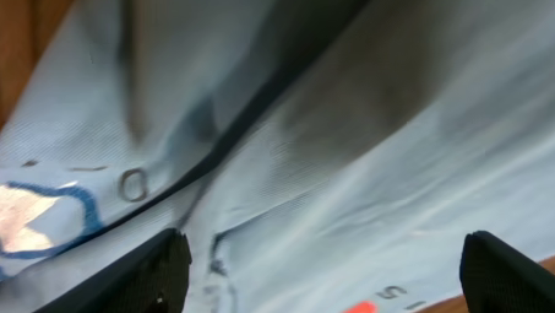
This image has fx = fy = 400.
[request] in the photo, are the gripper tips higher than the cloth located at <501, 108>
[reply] No.
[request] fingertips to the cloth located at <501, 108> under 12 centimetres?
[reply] Yes.
